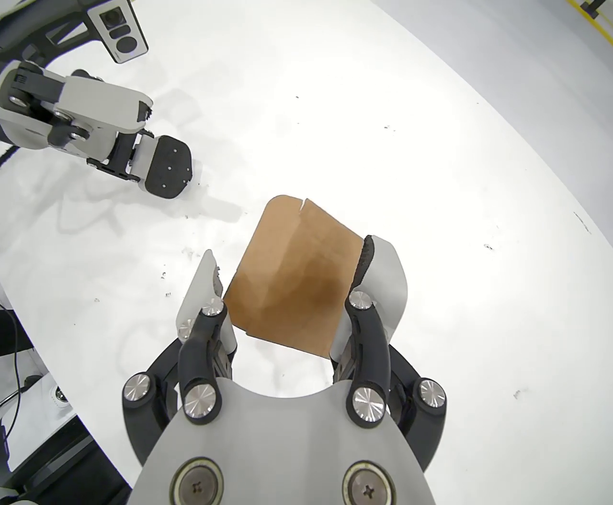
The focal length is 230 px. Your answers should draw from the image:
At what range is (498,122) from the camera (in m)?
0.270

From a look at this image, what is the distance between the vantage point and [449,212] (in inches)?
9.91

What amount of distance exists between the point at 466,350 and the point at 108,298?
37.5cm

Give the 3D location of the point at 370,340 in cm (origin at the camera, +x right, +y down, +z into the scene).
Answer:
(2.4, 3.0, 7.3)

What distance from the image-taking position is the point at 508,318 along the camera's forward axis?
234 millimetres

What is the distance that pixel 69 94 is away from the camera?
0.356 feet

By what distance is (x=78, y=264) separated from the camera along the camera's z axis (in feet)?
0.776

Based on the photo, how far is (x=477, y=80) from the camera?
1.022 feet

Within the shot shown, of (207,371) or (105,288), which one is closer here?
(207,371)

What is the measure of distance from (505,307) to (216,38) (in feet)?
1.557

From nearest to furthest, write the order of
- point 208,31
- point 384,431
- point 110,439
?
point 384,431, point 110,439, point 208,31

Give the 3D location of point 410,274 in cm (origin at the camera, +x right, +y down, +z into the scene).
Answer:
(12.1, 3.0, 24.1)

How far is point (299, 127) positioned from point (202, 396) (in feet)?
0.896

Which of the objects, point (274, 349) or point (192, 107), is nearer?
point (274, 349)

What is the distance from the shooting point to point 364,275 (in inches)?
3.56

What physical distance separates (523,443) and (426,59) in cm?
47.2

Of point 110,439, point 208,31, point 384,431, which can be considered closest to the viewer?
point 384,431

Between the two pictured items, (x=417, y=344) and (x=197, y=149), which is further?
(x=197, y=149)

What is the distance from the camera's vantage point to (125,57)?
7.56 inches

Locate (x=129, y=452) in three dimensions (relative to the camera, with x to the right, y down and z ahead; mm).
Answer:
(-162, 203, 211)

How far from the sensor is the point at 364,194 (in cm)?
25.3

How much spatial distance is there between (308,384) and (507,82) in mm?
507

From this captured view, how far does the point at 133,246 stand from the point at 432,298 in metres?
0.320
